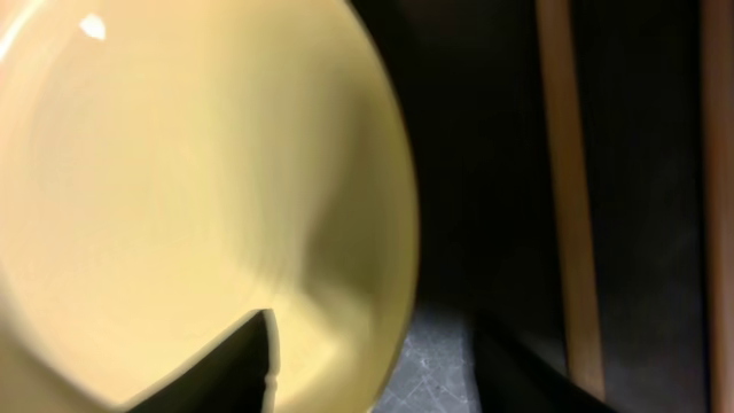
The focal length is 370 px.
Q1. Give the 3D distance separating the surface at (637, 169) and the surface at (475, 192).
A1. 3.9 centimeters

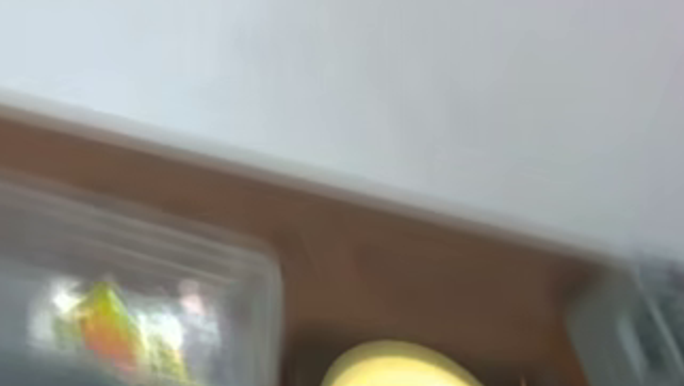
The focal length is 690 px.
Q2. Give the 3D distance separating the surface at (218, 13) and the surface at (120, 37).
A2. 9.9 centimeters

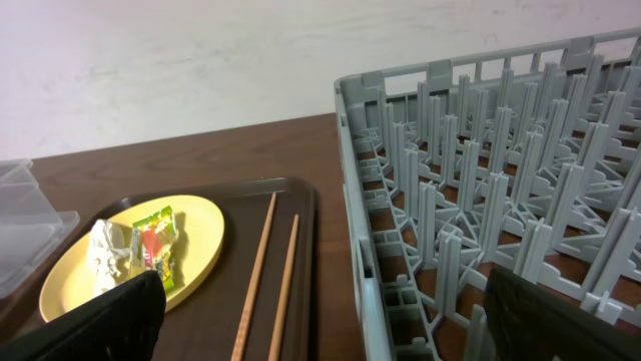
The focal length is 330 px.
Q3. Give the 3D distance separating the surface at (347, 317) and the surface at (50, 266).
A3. 34.2 centimeters

